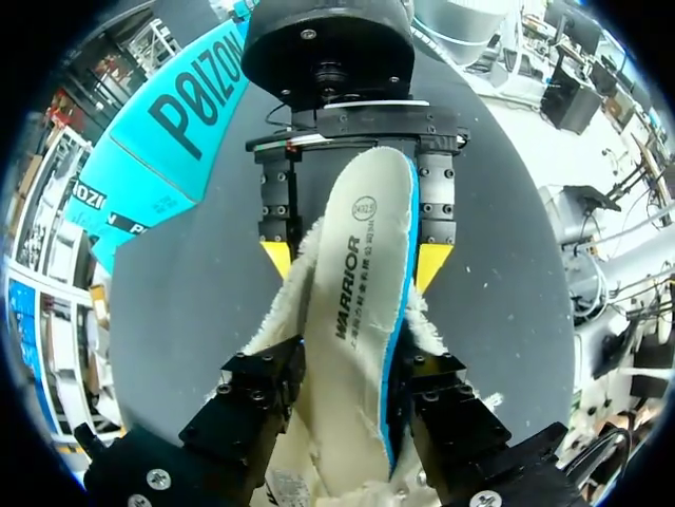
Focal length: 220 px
Q1. What's the range from the camera to the spot at x=393, y=219? No need to be exact. Reply in plain English.
A1. Roughly 0.10 metres.

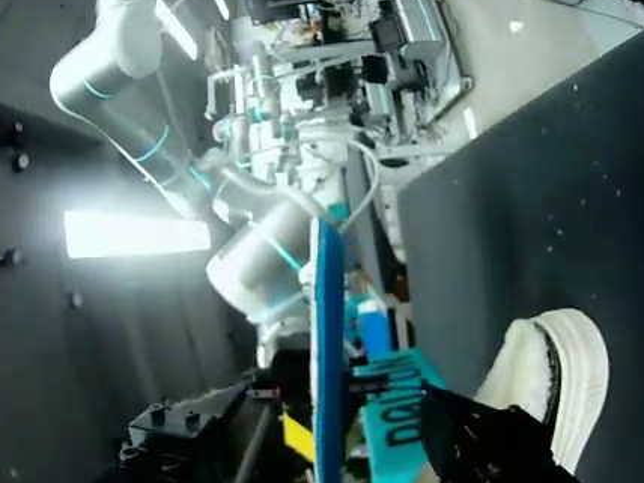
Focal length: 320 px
Q2. What's the range from the camera to the spot at x=110, y=215? No need to be exact. Reply in plain English.
A2. Roughly 1.93 metres.

